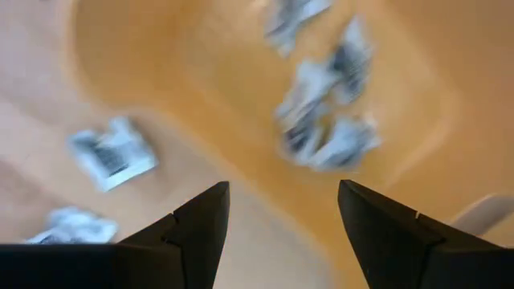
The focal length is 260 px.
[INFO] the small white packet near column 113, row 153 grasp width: 4 cm
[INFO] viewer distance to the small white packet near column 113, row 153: 18 cm
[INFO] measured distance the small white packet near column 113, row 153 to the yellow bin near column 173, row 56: 8 cm
